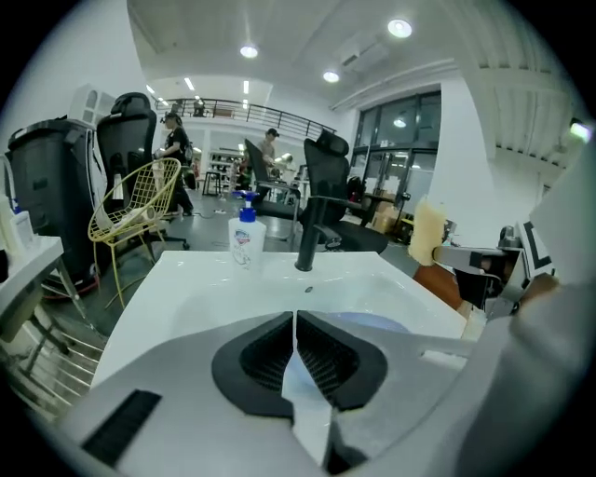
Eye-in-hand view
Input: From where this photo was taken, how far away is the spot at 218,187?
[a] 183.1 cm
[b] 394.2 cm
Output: b
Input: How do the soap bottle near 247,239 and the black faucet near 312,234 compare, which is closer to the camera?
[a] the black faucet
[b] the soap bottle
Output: b
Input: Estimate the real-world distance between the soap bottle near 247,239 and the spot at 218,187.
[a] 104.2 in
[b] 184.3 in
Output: b
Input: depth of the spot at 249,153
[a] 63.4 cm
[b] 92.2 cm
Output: b
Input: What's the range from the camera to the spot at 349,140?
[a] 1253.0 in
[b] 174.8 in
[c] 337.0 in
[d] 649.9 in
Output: b
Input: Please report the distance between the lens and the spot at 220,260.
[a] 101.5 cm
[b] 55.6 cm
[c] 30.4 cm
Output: c
